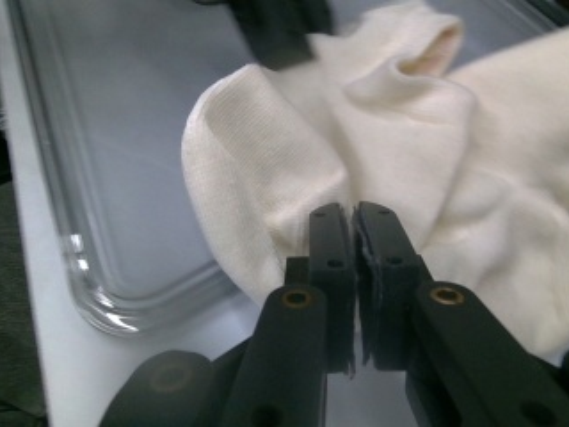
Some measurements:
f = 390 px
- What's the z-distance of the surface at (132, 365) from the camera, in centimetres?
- About 12.3 cm.
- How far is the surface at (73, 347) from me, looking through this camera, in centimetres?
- About 13.2 cm.
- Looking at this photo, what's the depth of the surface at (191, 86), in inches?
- About 6.6 in.
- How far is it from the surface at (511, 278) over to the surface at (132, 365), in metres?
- About 0.112 m.
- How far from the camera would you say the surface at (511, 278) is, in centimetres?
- About 8.8 cm.
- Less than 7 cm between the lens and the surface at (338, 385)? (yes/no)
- No.
